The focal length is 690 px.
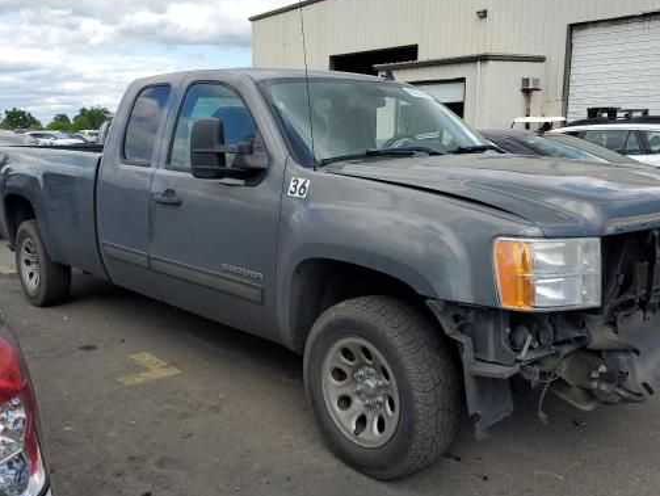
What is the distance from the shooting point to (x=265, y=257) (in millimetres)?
3664

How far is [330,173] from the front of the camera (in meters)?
3.42

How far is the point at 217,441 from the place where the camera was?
3615mm

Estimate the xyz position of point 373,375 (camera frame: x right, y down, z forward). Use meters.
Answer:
(0.20, 0.59, 3.21)

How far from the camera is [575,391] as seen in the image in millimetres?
2995

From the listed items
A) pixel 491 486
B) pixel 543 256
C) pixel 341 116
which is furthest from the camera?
pixel 341 116

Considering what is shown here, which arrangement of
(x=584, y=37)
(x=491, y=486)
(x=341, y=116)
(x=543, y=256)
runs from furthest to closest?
(x=584, y=37) → (x=341, y=116) → (x=491, y=486) → (x=543, y=256)

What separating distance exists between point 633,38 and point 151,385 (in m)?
15.9

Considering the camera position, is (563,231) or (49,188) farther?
(49,188)

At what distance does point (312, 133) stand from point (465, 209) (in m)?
1.20

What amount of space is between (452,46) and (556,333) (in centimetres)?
1996

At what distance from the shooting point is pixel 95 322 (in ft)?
18.9

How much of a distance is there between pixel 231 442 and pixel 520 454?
148 centimetres

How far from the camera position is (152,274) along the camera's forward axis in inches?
179

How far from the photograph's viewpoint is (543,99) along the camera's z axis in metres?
18.7

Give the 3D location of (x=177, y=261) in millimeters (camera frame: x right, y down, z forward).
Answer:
(-935, 85, 4263)

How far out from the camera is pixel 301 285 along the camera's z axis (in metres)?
3.54

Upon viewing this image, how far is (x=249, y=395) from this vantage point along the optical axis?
4203mm

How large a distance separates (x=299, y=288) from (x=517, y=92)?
16.1m

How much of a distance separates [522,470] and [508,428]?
1.48 feet

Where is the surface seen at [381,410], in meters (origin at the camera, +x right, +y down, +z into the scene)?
(0.24, 0.75, 3.20)

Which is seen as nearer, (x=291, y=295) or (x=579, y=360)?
(x=579, y=360)

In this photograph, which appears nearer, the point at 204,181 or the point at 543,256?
the point at 543,256
